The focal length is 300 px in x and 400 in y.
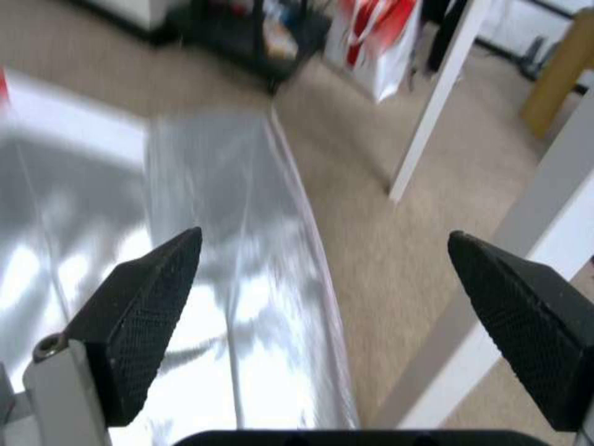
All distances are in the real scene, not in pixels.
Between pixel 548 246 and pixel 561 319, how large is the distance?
0.125 m

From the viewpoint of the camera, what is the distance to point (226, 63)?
0.972 metres

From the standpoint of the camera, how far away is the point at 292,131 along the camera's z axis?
0.839 metres

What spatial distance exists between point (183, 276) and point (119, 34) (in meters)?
1.036

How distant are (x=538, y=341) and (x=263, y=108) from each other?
33.92 inches

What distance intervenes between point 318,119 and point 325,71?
30.5 cm

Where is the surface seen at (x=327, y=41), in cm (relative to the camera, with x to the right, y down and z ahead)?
(11.2, -54.1, 117.6)

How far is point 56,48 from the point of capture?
77.3cm

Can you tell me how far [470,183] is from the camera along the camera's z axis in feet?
3.084

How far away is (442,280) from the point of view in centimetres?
63.1

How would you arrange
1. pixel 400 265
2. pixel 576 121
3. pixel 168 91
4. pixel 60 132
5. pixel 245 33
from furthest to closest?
pixel 245 33 > pixel 168 91 > pixel 400 265 > pixel 60 132 > pixel 576 121

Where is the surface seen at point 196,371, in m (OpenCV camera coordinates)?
(-0.130, 0.141, 0.384)

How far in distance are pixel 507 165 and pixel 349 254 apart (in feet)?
2.822

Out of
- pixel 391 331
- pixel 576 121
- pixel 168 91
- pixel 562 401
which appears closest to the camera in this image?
pixel 562 401

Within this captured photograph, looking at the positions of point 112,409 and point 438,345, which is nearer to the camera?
point 112,409

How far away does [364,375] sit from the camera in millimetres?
452

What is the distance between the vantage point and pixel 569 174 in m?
0.162

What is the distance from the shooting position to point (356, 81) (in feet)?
3.737

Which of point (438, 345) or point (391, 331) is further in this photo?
point (391, 331)

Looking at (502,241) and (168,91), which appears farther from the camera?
(168,91)

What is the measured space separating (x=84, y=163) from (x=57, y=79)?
2.152 ft

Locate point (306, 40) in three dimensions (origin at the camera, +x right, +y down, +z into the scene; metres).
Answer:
(0.029, -0.500, 1.082)

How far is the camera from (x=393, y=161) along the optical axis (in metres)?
0.891
